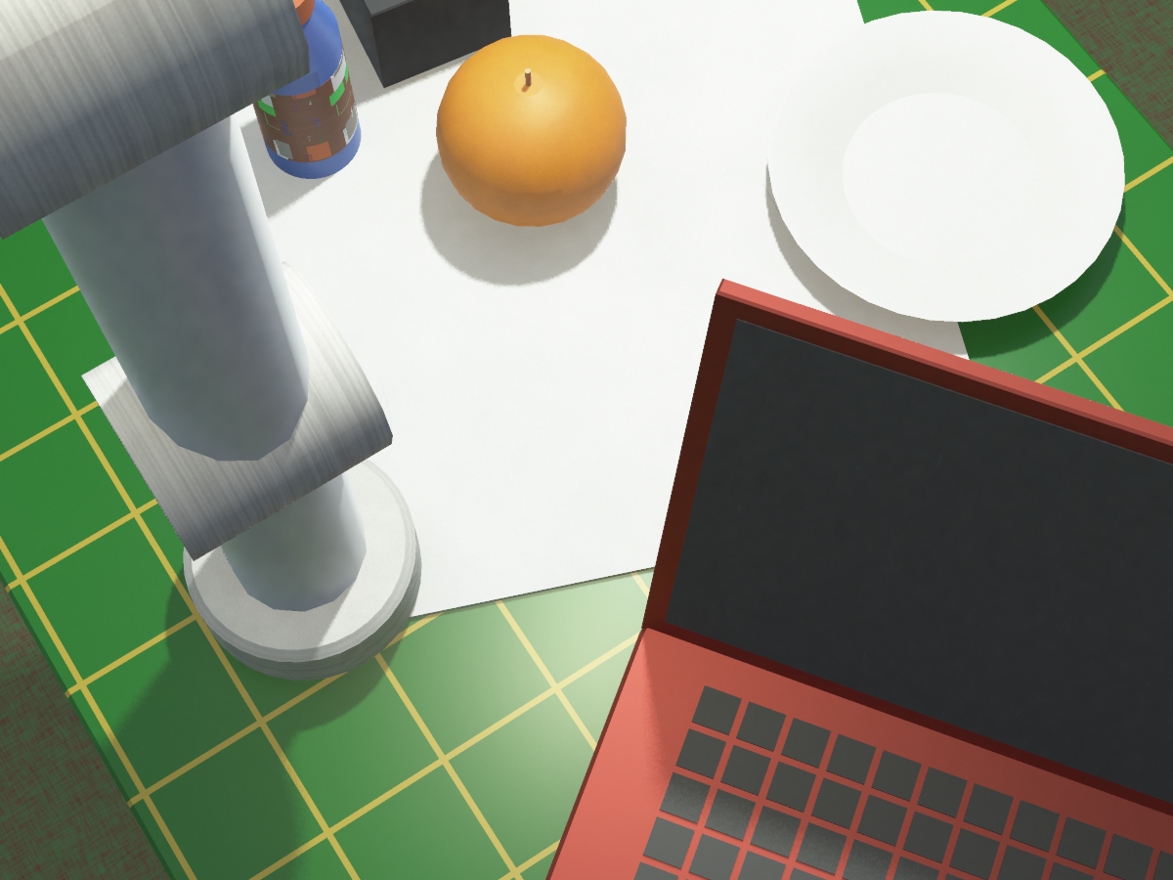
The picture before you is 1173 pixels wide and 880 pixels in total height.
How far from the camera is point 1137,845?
789 millimetres

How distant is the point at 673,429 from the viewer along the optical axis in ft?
2.85

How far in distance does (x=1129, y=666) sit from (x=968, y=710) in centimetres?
7.6

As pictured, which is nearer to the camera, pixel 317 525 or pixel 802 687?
pixel 317 525

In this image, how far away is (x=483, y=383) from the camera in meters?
0.88

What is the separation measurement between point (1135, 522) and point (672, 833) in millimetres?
228

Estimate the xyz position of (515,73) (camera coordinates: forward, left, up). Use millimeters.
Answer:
(847, 30, 154)

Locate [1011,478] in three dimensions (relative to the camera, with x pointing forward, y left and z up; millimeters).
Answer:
(686, -145, -13)

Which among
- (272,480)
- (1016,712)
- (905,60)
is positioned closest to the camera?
(272,480)

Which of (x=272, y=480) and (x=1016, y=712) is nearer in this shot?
(x=272, y=480)

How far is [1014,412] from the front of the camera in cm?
66.3

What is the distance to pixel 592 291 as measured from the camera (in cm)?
89.3

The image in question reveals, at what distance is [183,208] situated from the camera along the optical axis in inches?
19.24

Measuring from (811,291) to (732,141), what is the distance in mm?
84

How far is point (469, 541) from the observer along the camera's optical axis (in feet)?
2.79

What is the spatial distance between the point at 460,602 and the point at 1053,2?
56.53 inches

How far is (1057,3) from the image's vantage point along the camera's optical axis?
2.07 meters

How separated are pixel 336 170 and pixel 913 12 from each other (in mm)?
275

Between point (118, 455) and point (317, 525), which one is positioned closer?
point (317, 525)

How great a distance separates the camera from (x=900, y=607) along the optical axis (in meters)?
0.76

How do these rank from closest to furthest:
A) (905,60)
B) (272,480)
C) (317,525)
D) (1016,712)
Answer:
1. (272,480)
2. (317,525)
3. (1016,712)
4. (905,60)

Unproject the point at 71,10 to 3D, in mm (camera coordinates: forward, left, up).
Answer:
(411, 105, 88)

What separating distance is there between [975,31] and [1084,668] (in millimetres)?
325
